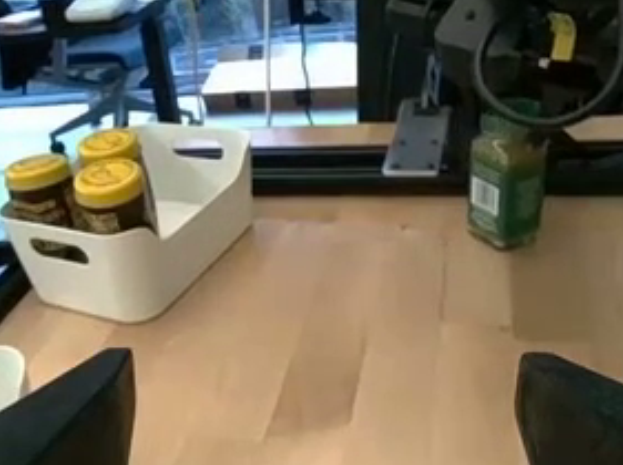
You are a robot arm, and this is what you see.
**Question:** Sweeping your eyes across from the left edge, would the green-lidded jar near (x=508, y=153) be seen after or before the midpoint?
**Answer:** After.

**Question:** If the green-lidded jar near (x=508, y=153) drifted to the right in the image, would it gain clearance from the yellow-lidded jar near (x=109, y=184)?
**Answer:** Yes.

